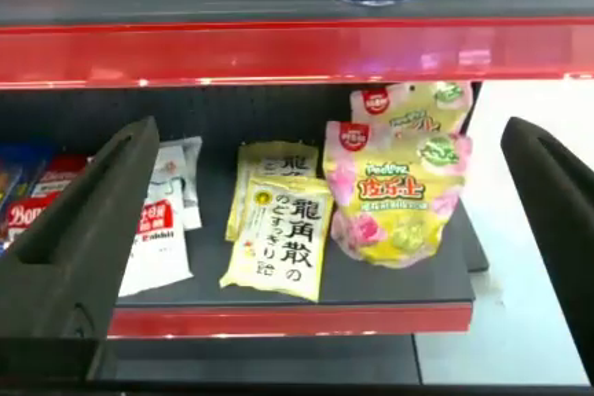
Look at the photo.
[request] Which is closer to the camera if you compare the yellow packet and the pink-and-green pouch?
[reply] pink-and-green pouch
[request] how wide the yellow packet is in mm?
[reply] 117
